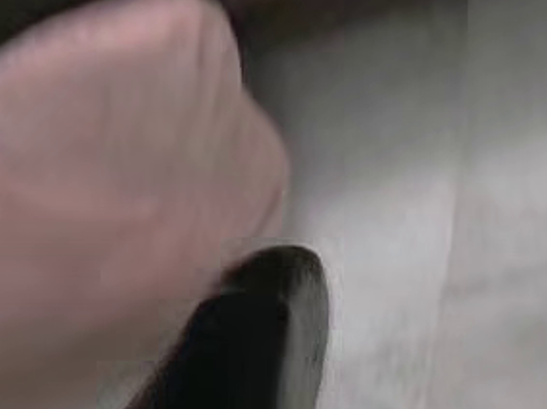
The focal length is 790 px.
[request] From this vantage point, how far off is the spot at [196, 259]? Tell me briefly.
[reply] About 0.470 meters from the camera.
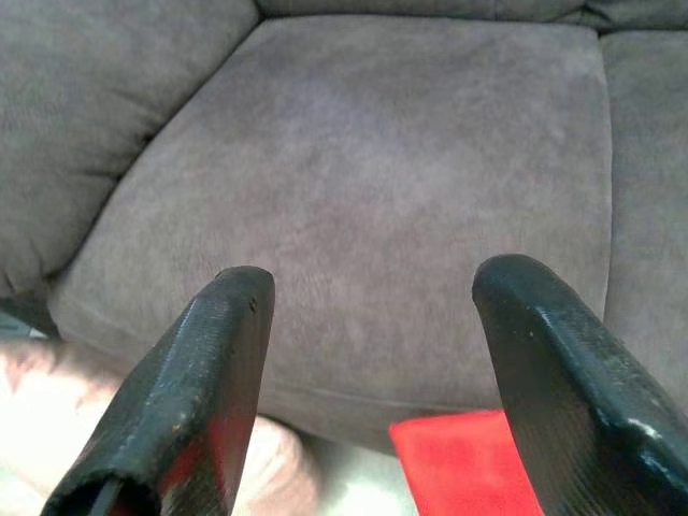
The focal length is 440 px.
[request] From this vantage point, how far off is the spot at [191, 264]? Tell me briefly.
[reply] About 0.384 meters from the camera.
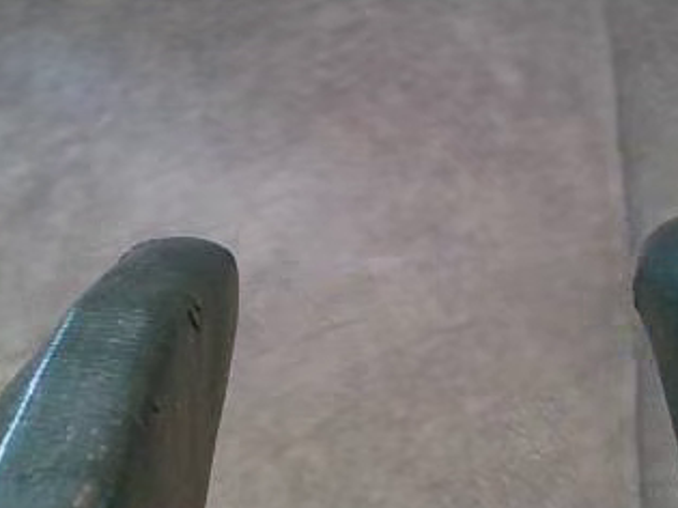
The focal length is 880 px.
[request] From this vantage point, how far off is the spot at [517, 91]? Tell me briefly.
[reply] About 0.421 meters from the camera.
